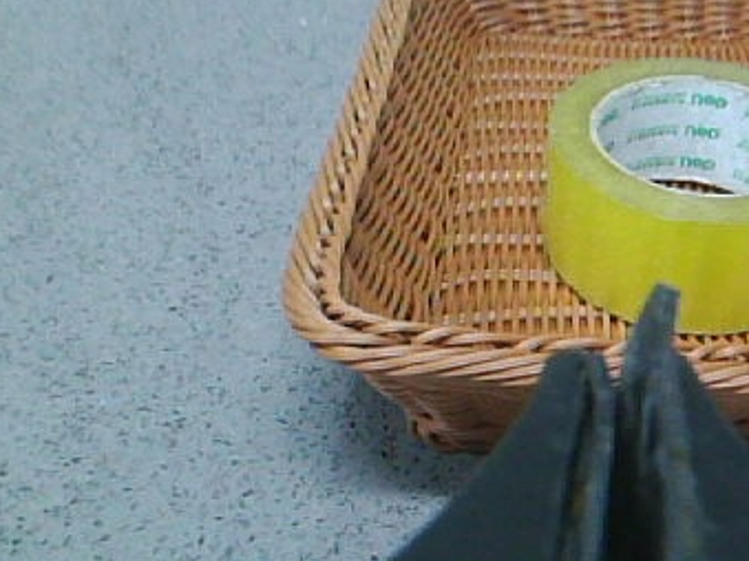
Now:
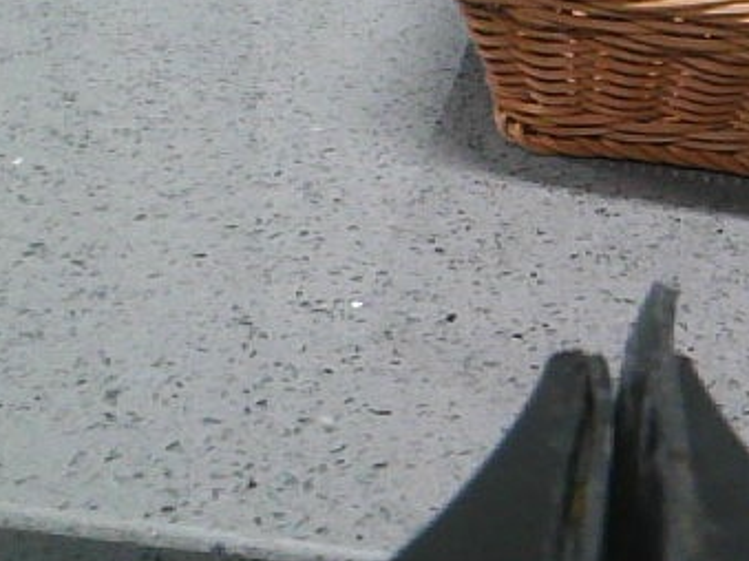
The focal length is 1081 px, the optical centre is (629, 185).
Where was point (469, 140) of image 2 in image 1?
[382, 445]
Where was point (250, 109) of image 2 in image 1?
[172, 448]
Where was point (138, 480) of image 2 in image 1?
out of view
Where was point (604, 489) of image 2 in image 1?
on the gripper
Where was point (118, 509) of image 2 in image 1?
out of view
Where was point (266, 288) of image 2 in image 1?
out of view
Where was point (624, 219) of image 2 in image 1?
hidden
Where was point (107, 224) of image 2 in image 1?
out of view
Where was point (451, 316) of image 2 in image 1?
out of view
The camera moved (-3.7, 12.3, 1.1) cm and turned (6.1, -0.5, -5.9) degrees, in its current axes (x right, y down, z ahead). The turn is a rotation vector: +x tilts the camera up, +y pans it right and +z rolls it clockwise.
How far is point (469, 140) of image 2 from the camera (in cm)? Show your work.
In image 1: (382, 445)
Lens distortion: small
Without the rotation = (382, 445) rotated by (-6.1, 0.5, 5.9) degrees = (352, 542)
Disparity in y = 542 - 140 = 402 px
Pixels from centre = 542 - 185 = 357 px
Depth = (focal length * move down - pixels from centre * move ahead) / disparity = (1081 * 12.3 - 357 * 1.1) / 402 = (13296.3 - 392.7) / 402 = 12903.6 / 402 = 32.1 cm
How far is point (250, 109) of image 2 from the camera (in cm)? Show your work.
In image 1: (172, 448)
Lens distortion: small
Without the rotation = (172, 448) rotated by (-6.1, 0.5, 5.9) degrees = (138, 522)
Disparity in y = 522 - 109 = 413 px
Pixels from centre = 522 - 185 = 337 px
Depth = (focal length * move down - pixels from centre * move ahead) / disparity = (1081 * 12.3 - 337 * 1.1) / 413 = (13296.3 - 370.7) / 413 = 12925.6 / 413 = 31.3 cm
